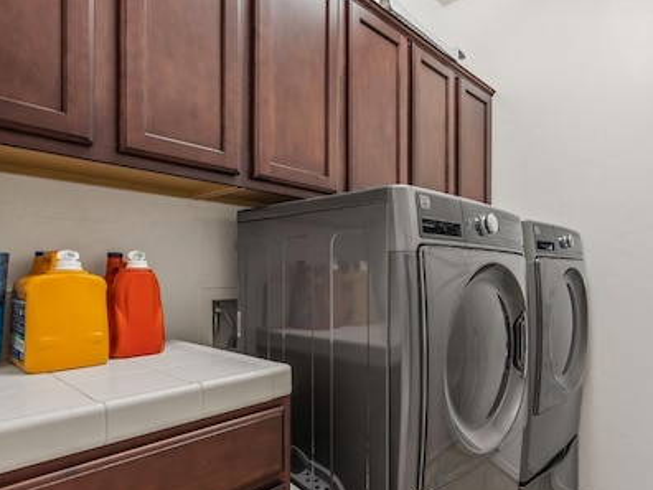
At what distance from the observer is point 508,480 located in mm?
1358

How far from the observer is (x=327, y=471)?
122 centimetres

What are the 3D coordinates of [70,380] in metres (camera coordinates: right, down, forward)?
(-0.56, 0.30, 1.01)

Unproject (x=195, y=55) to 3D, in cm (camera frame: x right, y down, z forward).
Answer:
(-36, -53, 130)

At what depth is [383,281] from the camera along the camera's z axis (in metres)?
1.08

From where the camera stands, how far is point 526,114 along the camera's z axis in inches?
95.5

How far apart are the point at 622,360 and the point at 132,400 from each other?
7.30 ft

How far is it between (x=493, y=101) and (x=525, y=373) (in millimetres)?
1866

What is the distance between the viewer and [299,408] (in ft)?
4.40

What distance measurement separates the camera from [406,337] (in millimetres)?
1030

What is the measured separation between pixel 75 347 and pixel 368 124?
1.28m

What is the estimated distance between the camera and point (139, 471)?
31.8 inches

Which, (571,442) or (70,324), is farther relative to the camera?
(571,442)

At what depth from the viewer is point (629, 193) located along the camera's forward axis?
6.58ft

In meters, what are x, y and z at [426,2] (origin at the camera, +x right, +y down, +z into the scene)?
(0.67, -1.57, 2.79)

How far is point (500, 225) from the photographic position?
1341mm

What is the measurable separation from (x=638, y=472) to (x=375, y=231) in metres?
1.99

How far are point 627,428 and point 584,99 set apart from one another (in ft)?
5.76

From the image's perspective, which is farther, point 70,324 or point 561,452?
point 561,452

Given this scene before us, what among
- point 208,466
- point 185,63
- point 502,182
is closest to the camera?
point 208,466

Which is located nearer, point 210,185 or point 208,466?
point 208,466

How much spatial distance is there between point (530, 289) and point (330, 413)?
1041mm

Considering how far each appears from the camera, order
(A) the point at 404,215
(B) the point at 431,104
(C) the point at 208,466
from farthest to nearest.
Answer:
(B) the point at 431,104
(A) the point at 404,215
(C) the point at 208,466
